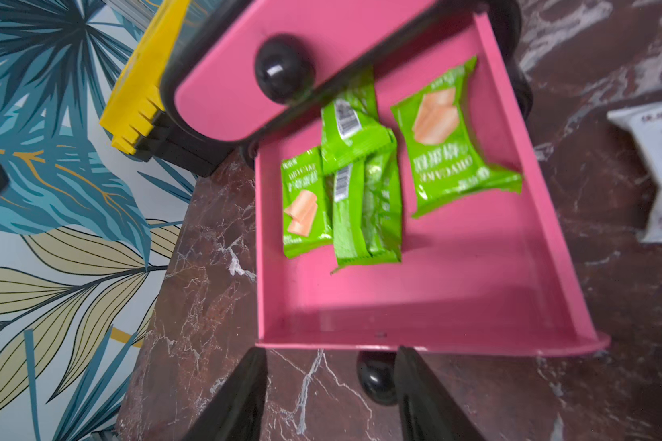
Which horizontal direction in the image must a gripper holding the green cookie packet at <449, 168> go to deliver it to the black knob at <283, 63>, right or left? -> left
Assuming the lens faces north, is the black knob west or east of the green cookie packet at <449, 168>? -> west
